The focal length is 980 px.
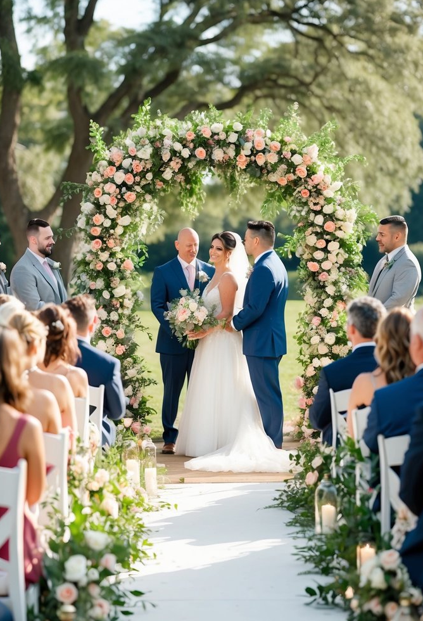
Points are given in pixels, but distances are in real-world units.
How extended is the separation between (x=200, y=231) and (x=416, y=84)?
28.6m

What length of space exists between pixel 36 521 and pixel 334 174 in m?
6.19

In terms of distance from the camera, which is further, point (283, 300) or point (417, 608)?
point (283, 300)

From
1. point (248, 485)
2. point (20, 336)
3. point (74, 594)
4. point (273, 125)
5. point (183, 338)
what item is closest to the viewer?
point (74, 594)

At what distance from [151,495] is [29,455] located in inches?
165

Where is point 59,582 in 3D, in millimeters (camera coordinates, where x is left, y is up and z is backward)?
(611, -1089, -3936)

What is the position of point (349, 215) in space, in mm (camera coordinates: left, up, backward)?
(-1317, 911, -9360)

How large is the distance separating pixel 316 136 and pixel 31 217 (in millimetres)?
11911

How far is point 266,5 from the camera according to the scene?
808 inches

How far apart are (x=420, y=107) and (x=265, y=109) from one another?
13.3 meters

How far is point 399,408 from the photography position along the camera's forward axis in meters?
4.31

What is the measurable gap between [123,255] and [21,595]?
20.9ft

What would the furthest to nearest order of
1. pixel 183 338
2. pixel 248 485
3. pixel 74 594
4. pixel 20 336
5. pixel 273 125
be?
pixel 273 125 → pixel 183 338 → pixel 248 485 → pixel 20 336 → pixel 74 594

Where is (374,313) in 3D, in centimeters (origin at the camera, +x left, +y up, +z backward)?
(-95, -2, -570)

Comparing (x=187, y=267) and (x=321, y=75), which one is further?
(x=321, y=75)

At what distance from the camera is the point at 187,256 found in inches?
398

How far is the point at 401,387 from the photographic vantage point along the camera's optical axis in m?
4.30

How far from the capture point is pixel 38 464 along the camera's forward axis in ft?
12.6

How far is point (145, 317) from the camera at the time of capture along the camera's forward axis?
3336 cm

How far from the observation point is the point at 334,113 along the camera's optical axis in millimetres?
21116

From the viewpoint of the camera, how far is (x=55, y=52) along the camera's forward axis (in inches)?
1051

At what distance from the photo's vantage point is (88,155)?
2062cm

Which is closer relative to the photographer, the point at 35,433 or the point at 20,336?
the point at 35,433
